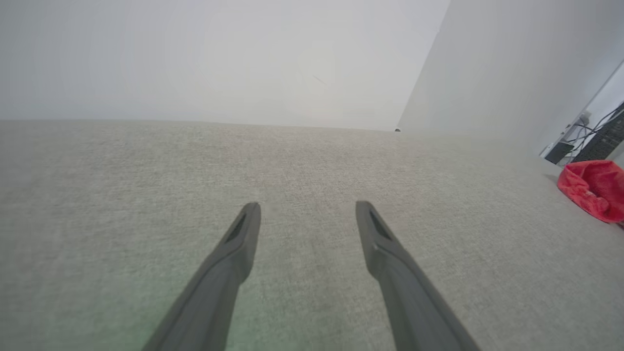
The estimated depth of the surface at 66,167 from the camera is 16.5 cm.
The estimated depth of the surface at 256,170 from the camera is 20.1 cm.
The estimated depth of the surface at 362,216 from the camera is 9.7 cm.
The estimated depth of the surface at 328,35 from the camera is 45.6 cm.
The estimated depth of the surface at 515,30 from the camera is 65.2 cm.
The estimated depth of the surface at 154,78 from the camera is 40.3 cm.
